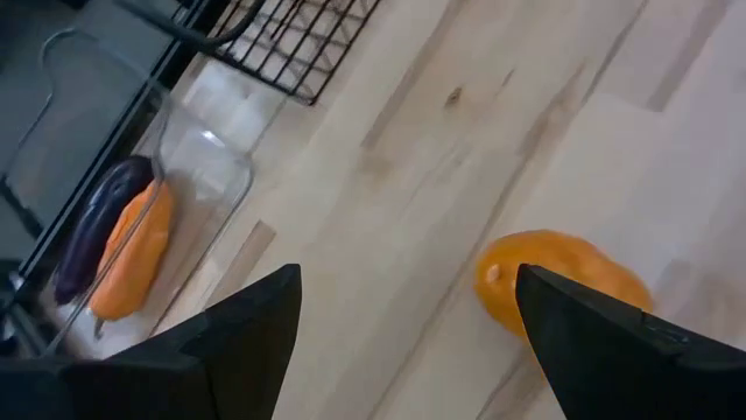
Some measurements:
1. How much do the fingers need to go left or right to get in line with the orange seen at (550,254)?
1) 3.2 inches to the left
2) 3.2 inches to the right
2
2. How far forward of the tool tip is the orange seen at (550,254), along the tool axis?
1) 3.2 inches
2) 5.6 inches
1
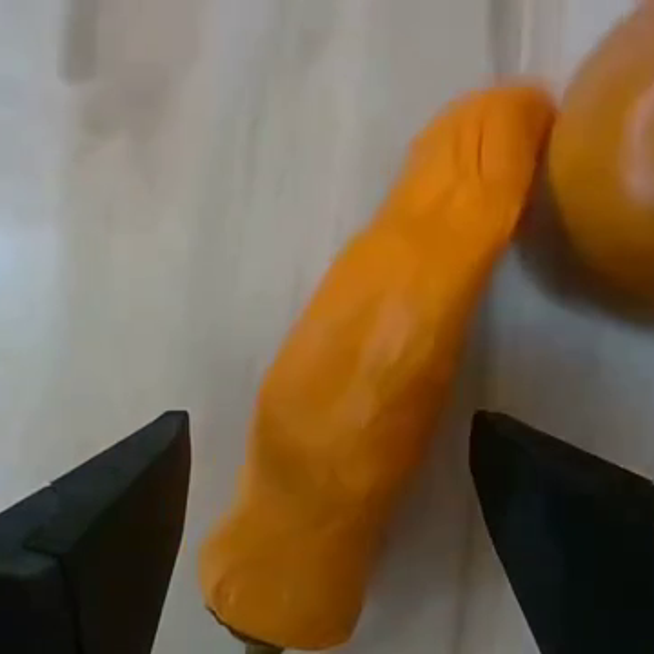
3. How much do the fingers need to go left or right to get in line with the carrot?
0.3 inches to the right.
